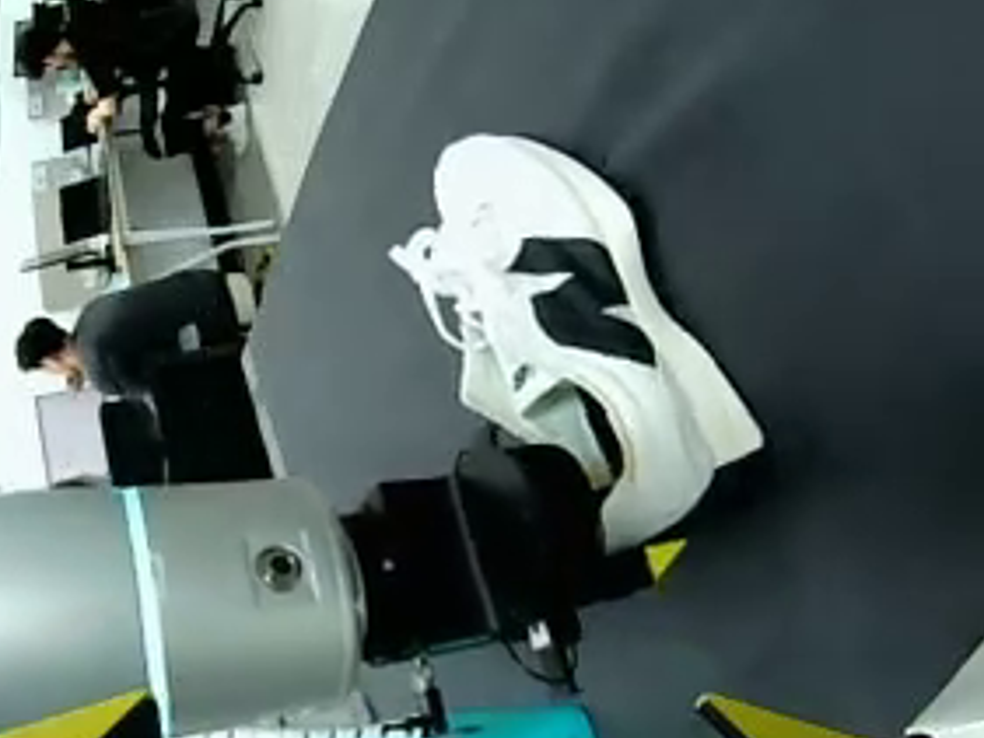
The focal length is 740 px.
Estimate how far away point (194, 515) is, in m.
0.248
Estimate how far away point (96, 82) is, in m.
2.981
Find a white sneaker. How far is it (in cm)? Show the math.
Position in the image: (530, 257)
Edges: (460, 396), (649, 283)
Apparent span = √((649 - 460)² + (396 - 283)²) = 220 px
Actual span ≈ 13.1 cm
Distance = focal length × actual span / apparent span = 740 × 13.1 / 220 = 44.1 cm
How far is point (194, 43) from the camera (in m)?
3.187
